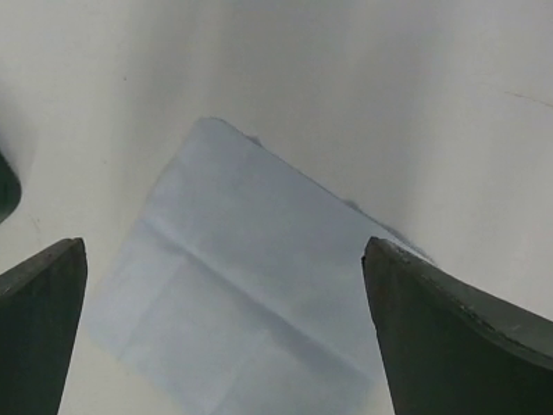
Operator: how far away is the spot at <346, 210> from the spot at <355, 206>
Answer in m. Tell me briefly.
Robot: My estimate is 0.004 metres.
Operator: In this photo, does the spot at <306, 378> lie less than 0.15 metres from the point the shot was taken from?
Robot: no
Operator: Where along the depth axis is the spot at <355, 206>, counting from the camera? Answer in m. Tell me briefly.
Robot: 0.252 metres or so.
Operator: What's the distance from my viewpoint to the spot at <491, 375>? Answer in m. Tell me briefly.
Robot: Somewhere near 0.083 metres.
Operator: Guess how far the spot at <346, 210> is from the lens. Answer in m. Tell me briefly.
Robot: Maybe 0.253 metres.
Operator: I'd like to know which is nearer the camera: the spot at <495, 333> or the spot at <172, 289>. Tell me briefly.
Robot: Closer: the spot at <495, 333>
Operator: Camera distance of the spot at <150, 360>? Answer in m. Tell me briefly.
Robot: 0.279 metres.
